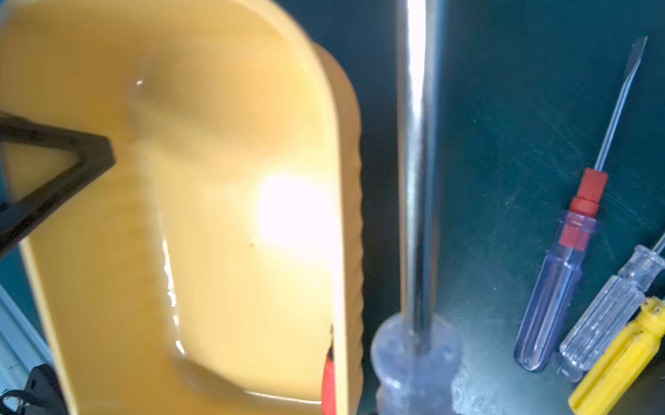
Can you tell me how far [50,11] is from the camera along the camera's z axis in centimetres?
18.3

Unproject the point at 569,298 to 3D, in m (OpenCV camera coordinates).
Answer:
(0.119, 0.042, 0.167)

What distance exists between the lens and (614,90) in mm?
171

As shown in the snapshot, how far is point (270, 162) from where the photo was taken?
0.231 metres

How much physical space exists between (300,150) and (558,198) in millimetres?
146

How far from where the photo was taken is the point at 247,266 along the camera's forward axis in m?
0.252

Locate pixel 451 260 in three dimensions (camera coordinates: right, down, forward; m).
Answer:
(0.072, 0.030, 0.211)

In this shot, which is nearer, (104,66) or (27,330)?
(104,66)

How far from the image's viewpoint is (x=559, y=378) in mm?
179

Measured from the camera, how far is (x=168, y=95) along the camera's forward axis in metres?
0.235

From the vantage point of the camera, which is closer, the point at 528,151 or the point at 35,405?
the point at 528,151

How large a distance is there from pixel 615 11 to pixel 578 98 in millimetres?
42

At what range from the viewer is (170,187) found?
0.255 m

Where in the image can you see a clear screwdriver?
(416, 371)

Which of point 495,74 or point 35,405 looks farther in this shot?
point 35,405

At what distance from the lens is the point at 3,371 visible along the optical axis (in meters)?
0.457

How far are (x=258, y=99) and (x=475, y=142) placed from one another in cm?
12.4

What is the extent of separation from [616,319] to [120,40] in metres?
0.277
